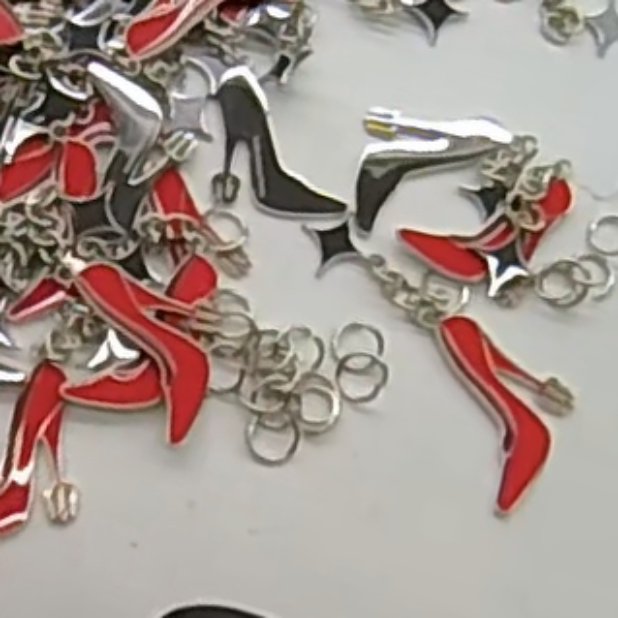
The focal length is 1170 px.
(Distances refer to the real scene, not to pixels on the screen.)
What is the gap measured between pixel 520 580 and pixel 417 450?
0.121ft

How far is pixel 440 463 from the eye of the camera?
0.287 metres

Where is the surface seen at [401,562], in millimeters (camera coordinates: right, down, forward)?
(21, 58, 281)

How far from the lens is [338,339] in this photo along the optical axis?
292 mm

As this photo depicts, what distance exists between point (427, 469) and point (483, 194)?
0.239 feet

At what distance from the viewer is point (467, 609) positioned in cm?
28.0

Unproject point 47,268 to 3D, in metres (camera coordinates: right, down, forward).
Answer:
(-0.065, -0.010, 0.288)

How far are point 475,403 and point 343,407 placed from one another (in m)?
0.032

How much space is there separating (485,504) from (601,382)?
0.143 ft

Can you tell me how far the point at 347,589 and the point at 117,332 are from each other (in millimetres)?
80

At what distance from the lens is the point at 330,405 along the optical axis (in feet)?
0.944

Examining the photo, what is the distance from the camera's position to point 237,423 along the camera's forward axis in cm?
28.5

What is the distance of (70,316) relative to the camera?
28.7cm

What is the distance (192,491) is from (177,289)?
4.8cm

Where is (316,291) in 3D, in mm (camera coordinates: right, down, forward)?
(2, -5, 296)

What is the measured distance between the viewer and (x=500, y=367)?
294 millimetres

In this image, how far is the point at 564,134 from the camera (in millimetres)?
313

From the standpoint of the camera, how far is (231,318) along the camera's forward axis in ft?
0.952
